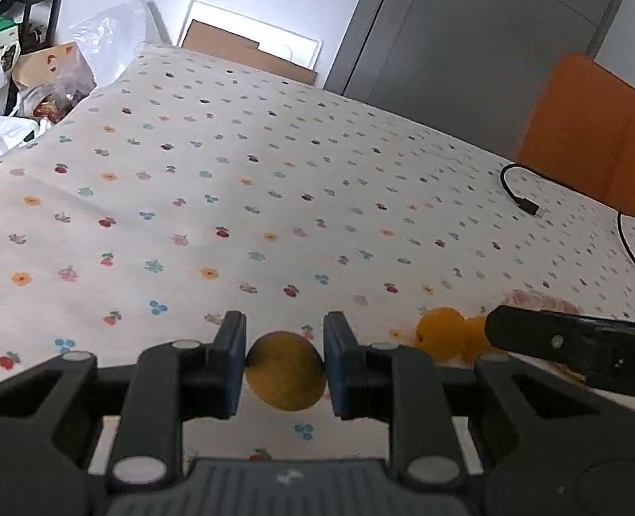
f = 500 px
A straight line from the dull yellow-brown fruit near (x=286, y=380) to the point at (x=501, y=50) would be 5.8 ft long.
From the lens, the dull yellow-brown fruit near (x=286, y=380) is about 0.4 ft away.
The range from the camera to the point at (x=65, y=60) is 4.6 ft.
